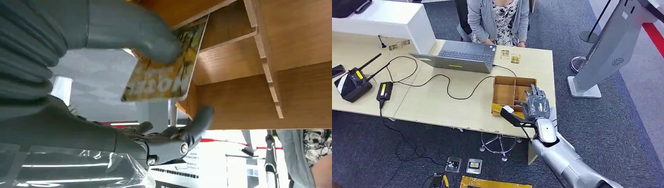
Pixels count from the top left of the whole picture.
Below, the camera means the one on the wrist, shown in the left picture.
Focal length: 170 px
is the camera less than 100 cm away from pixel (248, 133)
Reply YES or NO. NO.
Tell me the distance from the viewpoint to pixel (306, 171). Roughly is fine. About 64 cm.
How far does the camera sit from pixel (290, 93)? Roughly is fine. About 17 cm.
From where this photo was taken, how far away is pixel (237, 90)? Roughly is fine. About 20 cm.
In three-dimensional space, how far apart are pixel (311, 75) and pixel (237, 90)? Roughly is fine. About 7 cm.
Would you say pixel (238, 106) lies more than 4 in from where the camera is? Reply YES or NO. YES.
